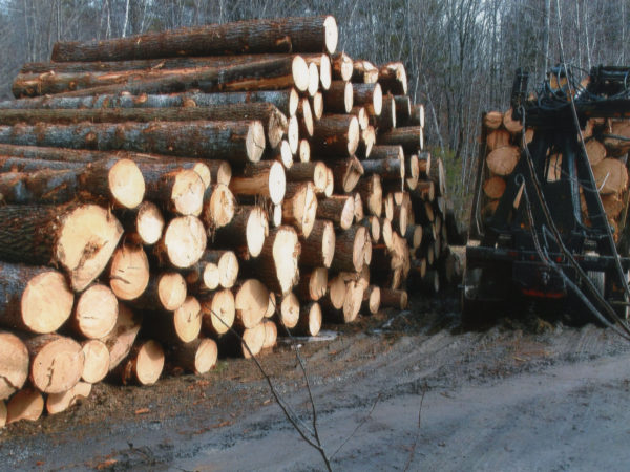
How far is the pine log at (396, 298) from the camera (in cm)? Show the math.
Edges: (380, 298), (408, 298)
Physical size ≈ 35.9 cm
Size in the image = 408 − 380 = 28 px
Focal length ≈ 570 px
Distance from the camera = focal length × physical size ÷ size in the image = 570 × 35.9 ÷ 28 = 730.8 cm
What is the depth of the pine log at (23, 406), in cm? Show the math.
Edges: (6, 406), (44, 406)
Physical size ≈ 24.0 cm
Size in the image = 44 − 6 = 38 px
Distance from the camera = focal length × physical size ÷ size in the image = 570 × 24.0 ÷ 38 = 360.0 cm
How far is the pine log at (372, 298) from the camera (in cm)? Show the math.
Edges: (373, 285), (370, 315)
Physical size ≈ 37.8 cm
Size in the image = √((373 − 370)² + (315 − 285)²) = 30 px
Distance from the camera = focal length × physical size ÷ size in the image = 570 × 37.8 ÷ 30 = 718.2 cm
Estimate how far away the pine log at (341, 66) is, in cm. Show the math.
Edges: (342, 52), (342, 80)
Physical size ≈ 33.1 cm
Size in the image = 80 − 52 = 28 px
Distance from the camera = focal length × physical size ÷ size in the image = 570 × 33.1 ÷ 28 = 673.8 cm
